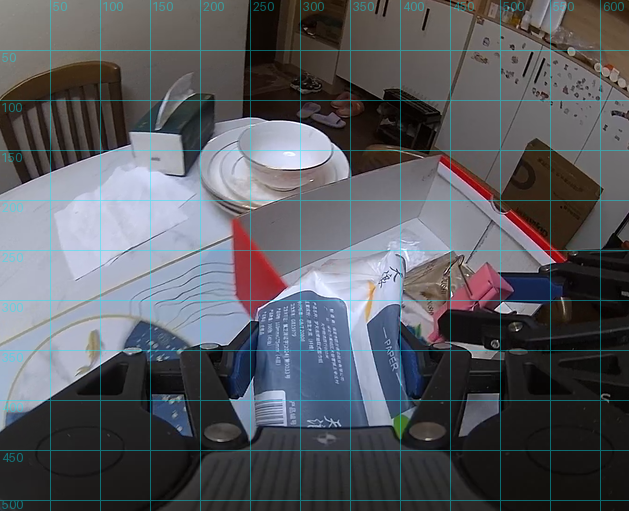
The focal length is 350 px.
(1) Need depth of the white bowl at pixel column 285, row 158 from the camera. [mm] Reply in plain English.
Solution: The white bowl at pixel column 285, row 158 sits about 445 mm away.
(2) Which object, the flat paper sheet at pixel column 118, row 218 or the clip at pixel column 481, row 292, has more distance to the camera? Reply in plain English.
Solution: That would be the flat paper sheet.
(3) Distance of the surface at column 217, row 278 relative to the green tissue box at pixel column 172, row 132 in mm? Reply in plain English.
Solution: My estimate is 220 mm.
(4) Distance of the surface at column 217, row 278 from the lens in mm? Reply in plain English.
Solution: 378 mm from the camera.
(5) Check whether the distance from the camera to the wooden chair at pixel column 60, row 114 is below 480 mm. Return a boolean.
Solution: false
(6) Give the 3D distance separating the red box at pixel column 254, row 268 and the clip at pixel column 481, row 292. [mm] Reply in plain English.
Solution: About 176 mm apart.
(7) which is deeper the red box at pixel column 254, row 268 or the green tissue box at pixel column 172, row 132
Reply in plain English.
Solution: That's the green tissue box.
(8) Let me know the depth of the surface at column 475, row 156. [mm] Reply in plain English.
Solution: Approximately 1830 mm.
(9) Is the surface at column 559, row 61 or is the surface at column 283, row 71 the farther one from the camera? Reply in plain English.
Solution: The surface at column 283, row 71 lies farther out.
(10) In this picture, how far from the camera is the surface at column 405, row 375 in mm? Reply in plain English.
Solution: Looks like 117 mm.
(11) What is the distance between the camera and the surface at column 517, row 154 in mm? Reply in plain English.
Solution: The surface at column 517, row 154 sits about 1596 mm away.
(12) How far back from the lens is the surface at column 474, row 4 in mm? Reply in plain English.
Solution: The surface at column 474, row 4 sits about 1460 mm away.
